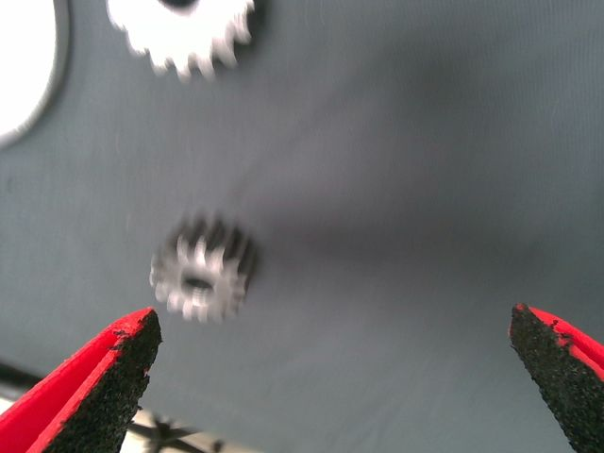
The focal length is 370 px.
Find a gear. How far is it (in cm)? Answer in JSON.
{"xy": [181, 32], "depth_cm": 12.0}
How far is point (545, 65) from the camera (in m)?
0.119
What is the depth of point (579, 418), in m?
0.073
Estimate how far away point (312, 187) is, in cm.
15.4
